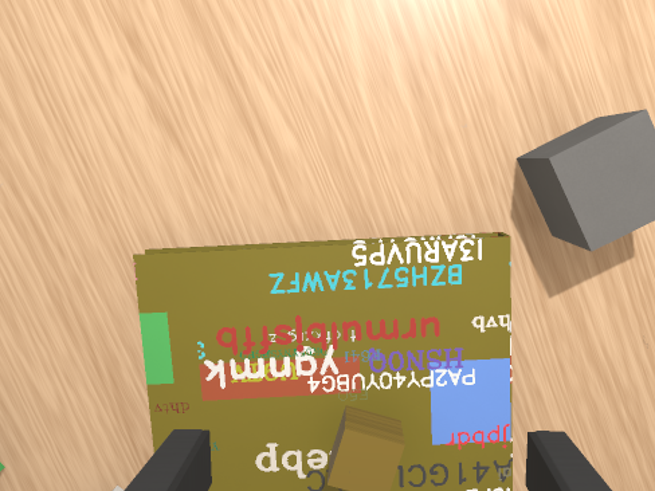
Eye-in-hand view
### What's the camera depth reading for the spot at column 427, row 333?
8 inches

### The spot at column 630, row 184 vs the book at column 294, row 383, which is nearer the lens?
the spot at column 630, row 184

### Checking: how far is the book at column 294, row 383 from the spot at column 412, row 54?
6 inches

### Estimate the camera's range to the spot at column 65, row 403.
9 inches

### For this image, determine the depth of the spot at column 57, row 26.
8 inches

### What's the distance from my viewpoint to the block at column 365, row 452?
8 inches

